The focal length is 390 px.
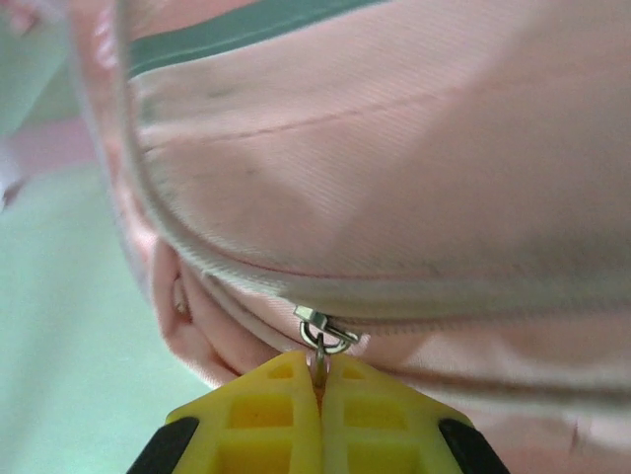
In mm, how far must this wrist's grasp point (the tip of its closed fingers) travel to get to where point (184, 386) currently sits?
132

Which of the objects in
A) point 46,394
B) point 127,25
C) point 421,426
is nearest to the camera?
point 421,426

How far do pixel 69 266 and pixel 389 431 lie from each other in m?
0.20

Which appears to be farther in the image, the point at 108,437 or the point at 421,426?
the point at 108,437

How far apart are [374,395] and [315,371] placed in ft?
0.05

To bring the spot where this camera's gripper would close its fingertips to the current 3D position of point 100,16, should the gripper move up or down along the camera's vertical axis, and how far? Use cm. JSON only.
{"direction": "up", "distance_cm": 14.5}

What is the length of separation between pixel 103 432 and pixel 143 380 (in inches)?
1.49

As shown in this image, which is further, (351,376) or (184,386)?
(184,386)

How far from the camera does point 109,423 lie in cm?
20.4

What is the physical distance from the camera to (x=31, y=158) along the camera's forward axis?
205 millimetres

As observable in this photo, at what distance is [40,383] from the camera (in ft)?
0.68

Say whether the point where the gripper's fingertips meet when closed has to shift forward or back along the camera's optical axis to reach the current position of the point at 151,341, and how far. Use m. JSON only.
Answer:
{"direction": "forward", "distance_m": 0.106}

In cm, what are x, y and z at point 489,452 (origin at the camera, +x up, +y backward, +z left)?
(-3.1, -5.5, -2.5)

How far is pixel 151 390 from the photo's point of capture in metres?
0.20

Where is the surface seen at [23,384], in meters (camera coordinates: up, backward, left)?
(-0.081, -0.210, 0.159)

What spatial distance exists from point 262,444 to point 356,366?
30 millimetres

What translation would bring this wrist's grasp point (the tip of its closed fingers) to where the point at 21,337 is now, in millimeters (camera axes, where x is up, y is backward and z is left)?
(-21, -115, 161)

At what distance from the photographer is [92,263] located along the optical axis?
0.20 metres

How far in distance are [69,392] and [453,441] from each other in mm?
220

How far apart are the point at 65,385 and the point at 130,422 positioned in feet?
0.14

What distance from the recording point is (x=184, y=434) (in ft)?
0.19

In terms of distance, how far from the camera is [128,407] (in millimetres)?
203

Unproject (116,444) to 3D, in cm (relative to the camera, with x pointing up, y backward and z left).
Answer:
(-11.1, -20.4, 10.5)

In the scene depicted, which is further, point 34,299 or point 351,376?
point 34,299

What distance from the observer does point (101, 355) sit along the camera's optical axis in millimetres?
204

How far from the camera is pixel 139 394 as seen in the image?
0.662ft

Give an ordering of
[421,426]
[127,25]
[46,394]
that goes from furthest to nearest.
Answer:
[46,394] > [127,25] > [421,426]
